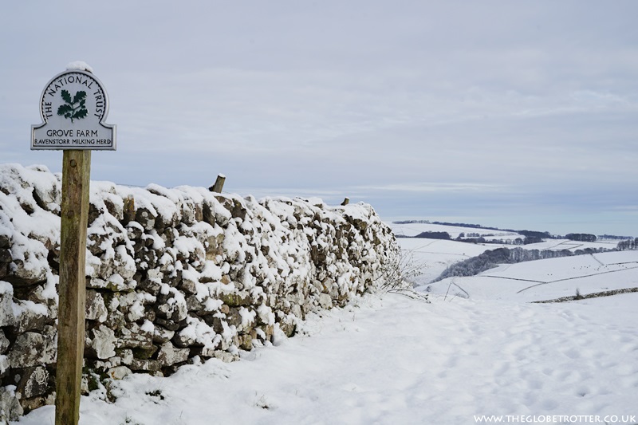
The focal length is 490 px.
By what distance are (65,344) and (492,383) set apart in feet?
15.3

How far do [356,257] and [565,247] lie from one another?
131 ft

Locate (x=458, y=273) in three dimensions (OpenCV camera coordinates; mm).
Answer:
(10145, 4451, 35688)

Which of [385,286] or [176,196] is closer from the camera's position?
[176,196]

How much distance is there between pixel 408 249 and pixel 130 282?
10.7 meters

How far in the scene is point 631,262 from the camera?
88.2 ft

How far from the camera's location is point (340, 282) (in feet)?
31.3

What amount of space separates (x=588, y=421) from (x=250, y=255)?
13.7 ft

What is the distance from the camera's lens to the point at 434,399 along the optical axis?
537cm

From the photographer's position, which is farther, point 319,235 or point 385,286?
point 385,286

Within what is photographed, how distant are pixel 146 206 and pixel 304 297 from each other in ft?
12.3

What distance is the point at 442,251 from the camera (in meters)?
43.7

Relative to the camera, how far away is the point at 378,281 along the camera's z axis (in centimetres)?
1162

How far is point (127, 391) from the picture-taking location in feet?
14.7

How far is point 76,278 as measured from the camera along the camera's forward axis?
3.73 m

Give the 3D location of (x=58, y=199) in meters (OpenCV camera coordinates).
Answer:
(-2.27, -0.11, 4.29)

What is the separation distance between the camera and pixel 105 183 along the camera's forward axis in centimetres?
478

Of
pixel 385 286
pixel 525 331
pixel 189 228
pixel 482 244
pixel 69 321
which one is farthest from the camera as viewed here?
pixel 482 244

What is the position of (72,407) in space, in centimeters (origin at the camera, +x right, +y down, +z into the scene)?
(-185, 147, 370)

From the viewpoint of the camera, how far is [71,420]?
3.70 m

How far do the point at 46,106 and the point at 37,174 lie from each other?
27.9 inches

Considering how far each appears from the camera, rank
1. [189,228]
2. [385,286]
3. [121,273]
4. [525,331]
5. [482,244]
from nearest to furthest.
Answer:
[121,273]
[189,228]
[525,331]
[385,286]
[482,244]

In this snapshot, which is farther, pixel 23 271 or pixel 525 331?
pixel 525 331
